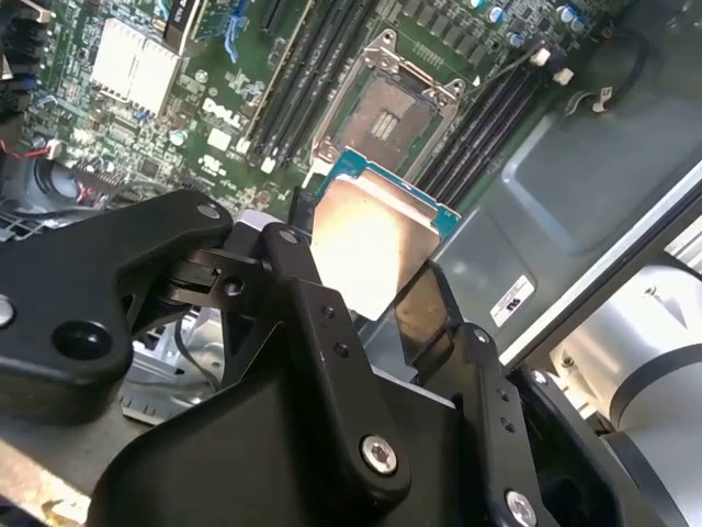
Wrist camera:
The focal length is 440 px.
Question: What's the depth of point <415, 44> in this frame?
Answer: Depth: 0.275 meters.

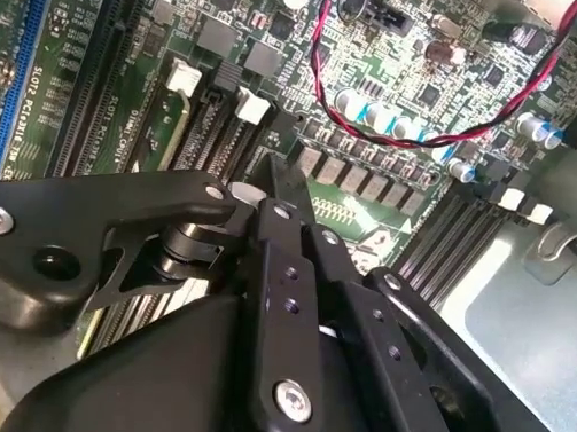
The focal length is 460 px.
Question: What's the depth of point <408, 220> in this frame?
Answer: Depth: 0.192 meters.

